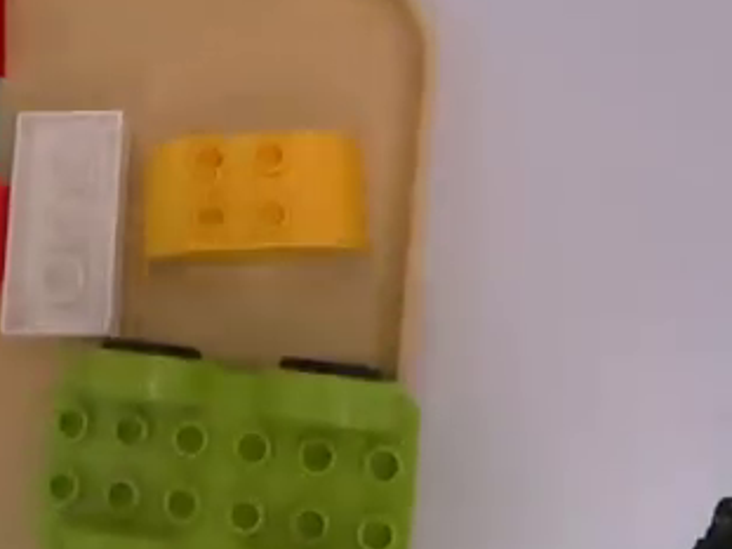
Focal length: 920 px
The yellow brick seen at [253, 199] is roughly 3.3 cm across.
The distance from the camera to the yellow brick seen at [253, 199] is 24.4 cm.
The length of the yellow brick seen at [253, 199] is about 6.1 cm.
